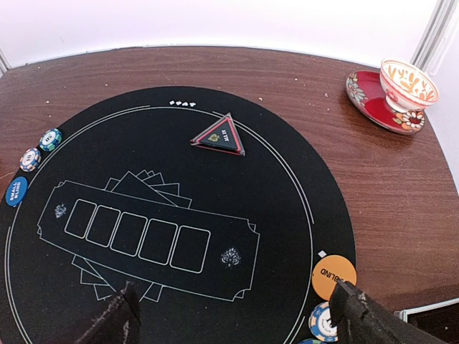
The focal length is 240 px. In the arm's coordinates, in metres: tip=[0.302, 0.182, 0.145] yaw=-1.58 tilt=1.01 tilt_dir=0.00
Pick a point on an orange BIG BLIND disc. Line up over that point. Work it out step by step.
Orange BIG BLIND disc: pixel (332, 268)
Going straight down, the gripper lands at: (238, 308)
Error right in the picture ≈ 0.096 m
Error up in the picture ≈ 0.034 m
Picture right, in the arm's axes = (cos(yaw), sin(yaw)) = (cos(-1.58), sin(-1.58)) = (-0.009, -1.000)
Picture up, in the arm's axes = (-sin(yaw), cos(yaw)) = (1.000, -0.009)
Move = error right × picture right + error up × picture up = 0.096 × (-0.009, -1.000) + 0.034 × (1.000, -0.009) = (0.033, -0.096) m
Goal = tip + move = (0.302, 0.182) + (0.033, -0.096) = (0.335, 0.086) m
Length of the move = √(0.033² + (-0.096)²) = 0.102 m
Lined up to begin with (within 0.02 m)? 0.102 ≥ 0.02, so no
